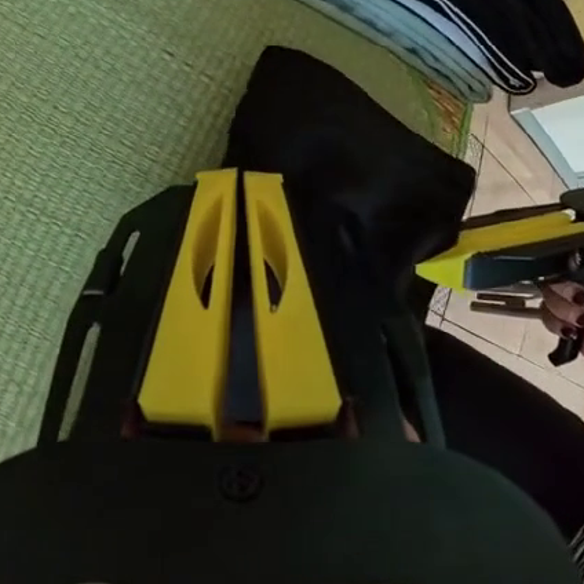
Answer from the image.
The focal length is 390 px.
the point at (x=19, y=87) depth estimate - 19.5 cm
the point at (x=145, y=101) depth estimate - 23.8 cm
the point at (x=205, y=91) depth estimate - 25.7 cm
the point at (x=395, y=39) depth estimate - 31.8 cm
the point at (x=90, y=513) depth estimate - 4.9 cm
